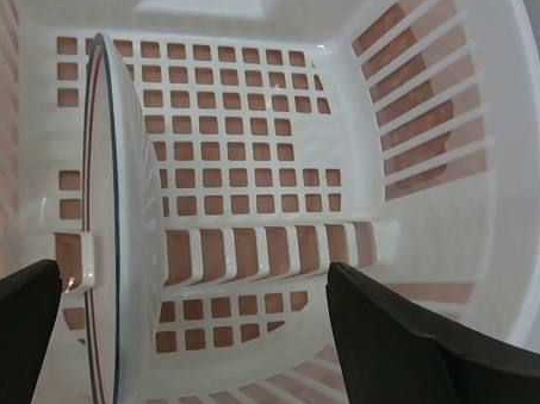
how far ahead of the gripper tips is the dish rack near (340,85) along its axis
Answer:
27.3 cm
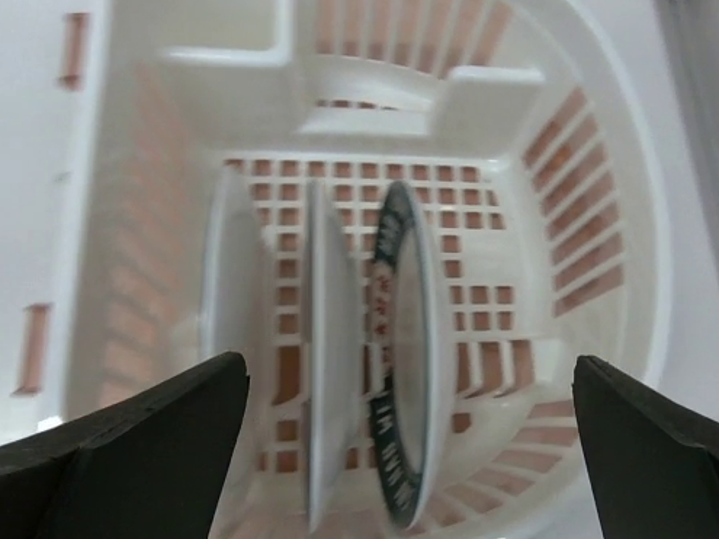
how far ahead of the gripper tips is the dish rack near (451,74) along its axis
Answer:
30.6 cm
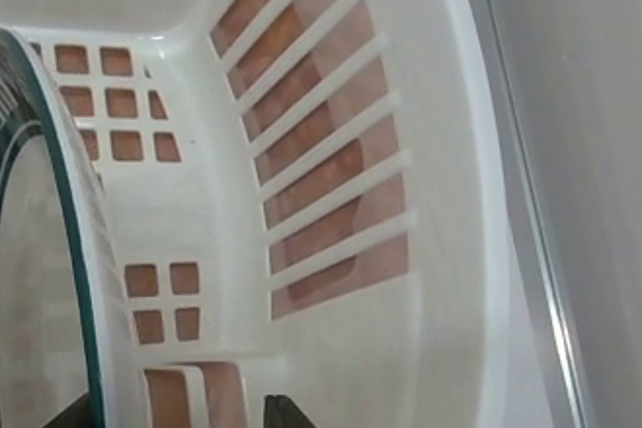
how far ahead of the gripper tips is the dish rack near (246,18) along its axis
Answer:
23.5 cm
